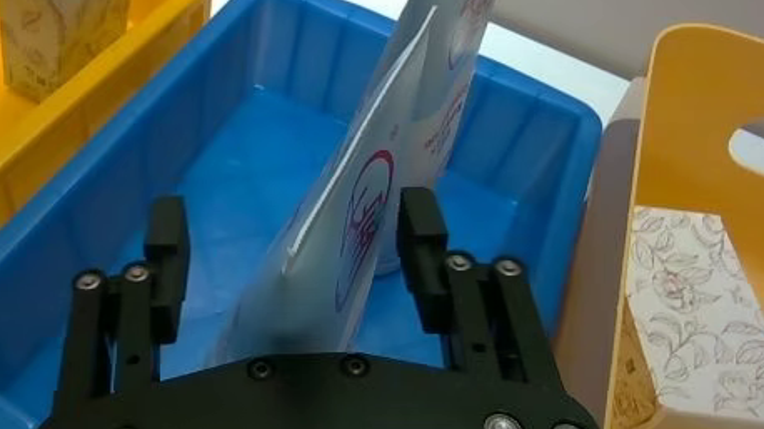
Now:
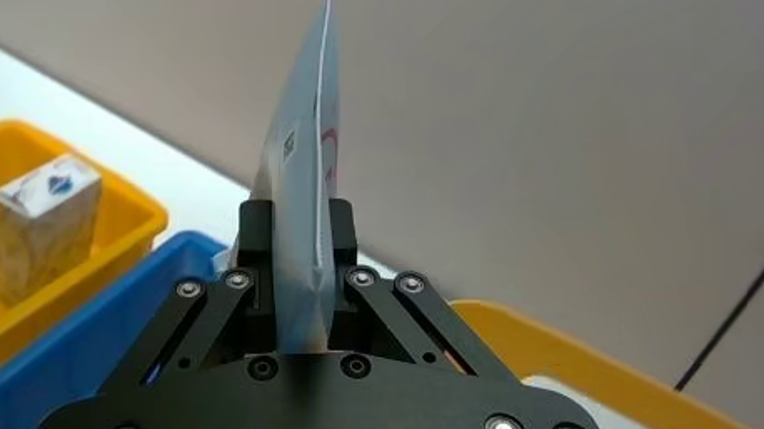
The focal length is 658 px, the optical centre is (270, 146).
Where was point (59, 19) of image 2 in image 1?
out of view
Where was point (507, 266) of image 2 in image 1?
[659, 1]
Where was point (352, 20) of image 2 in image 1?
out of view
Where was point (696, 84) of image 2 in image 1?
out of view
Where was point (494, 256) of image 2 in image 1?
out of view
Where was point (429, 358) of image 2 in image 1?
on the gripper
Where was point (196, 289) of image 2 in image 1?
on the gripper
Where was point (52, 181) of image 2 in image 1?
out of view
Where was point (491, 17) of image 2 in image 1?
out of view
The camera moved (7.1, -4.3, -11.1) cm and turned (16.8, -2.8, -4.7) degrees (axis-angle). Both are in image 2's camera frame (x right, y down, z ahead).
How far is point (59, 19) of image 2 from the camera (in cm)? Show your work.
Match in image 1: out of view, so can't triangulate
Estimated depth: about 67.3 cm
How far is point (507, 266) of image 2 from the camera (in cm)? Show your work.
Match in image 1: (659, 1)
Lens distortion: small
Without the rotation = (659, 1) rotated by (-16.8, 2.8, 4.7) degrees = (701, 229)
Disparity in x = 701 - 507 = 194 px
Pixels from centre = 701 - 270 = 431 px
Depth = (focal length * move right - pixels from centre * move ahead) / disparity = (658 * 7.1 - 431 * (-11.1)) / 194 = (4671.8 - (-4784.1)) / 194 = 9455.9 / 194 = 48.7 cm
